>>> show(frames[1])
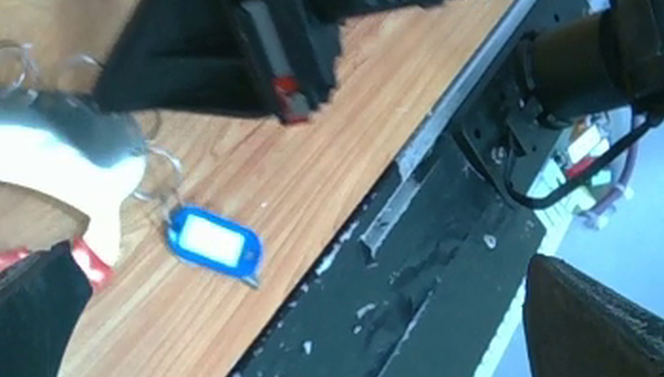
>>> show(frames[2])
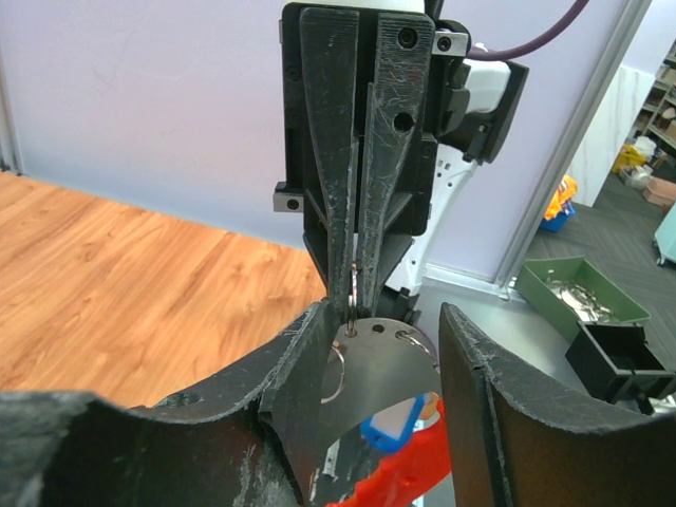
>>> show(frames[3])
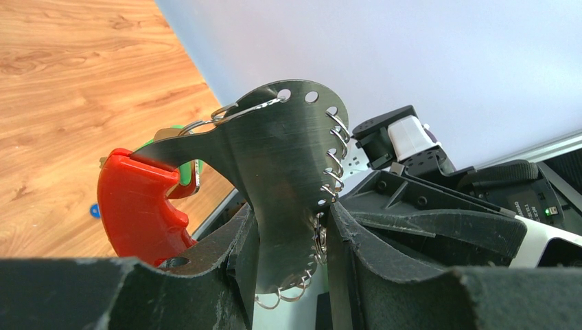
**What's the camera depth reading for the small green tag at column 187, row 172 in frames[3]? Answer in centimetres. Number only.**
9.4

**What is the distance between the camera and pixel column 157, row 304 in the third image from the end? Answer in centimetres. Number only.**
34.1

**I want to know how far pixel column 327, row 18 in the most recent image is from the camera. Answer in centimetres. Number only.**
72.1

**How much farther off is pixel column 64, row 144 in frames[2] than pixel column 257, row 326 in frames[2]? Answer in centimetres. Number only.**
23.9

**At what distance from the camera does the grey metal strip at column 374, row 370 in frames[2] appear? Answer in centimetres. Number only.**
15.6

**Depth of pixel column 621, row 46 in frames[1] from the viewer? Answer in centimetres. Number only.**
47.8

